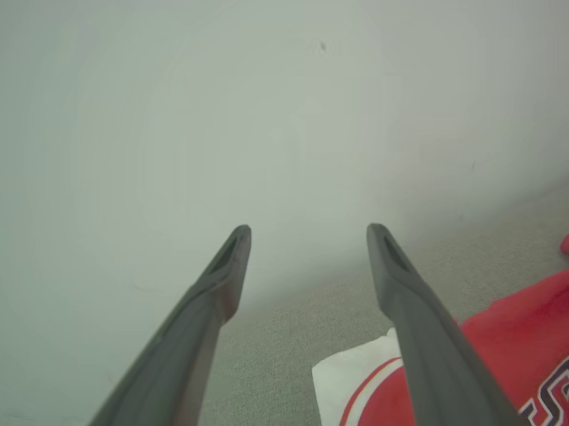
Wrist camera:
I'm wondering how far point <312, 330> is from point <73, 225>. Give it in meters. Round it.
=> That's roughly 0.39 m.
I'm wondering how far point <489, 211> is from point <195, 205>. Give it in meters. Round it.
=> That's roughly 0.50 m.
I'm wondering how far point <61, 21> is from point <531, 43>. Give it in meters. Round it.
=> That's roughly 0.60 m.
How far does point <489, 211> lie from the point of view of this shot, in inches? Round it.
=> Estimated at 19 in.
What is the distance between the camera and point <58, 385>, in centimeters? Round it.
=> It's 58 cm away.
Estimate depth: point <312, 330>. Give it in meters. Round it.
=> Roughly 0.30 m from the viewpoint.
